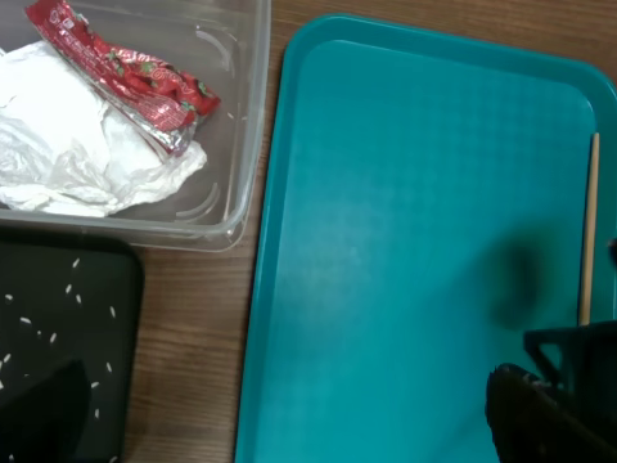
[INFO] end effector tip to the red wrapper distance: 242mm
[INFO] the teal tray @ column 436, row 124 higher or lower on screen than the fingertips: higher
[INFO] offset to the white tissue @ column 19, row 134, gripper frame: 181mm to the left, 9mm up and 207mm forward
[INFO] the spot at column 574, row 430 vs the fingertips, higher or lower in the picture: lower
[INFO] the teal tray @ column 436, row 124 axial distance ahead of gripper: 287mm
